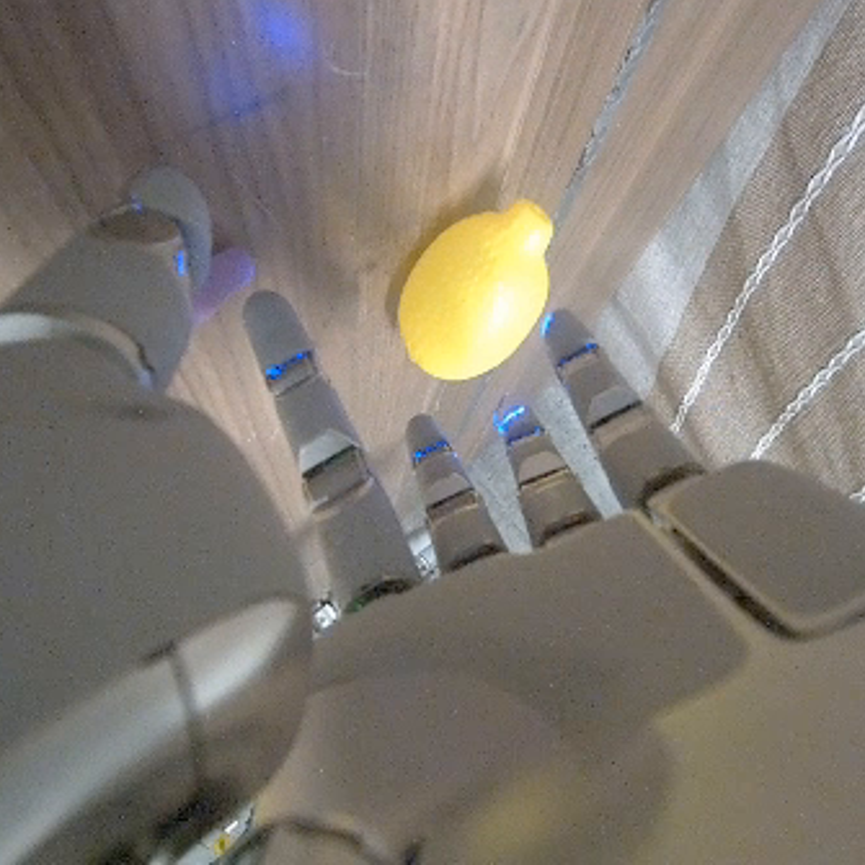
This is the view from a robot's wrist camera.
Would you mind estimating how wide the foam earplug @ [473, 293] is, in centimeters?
About 5.4 centimeters
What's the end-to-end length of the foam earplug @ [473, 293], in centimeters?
About 8.0 centimeters
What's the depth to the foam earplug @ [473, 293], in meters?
About 0.231 meters
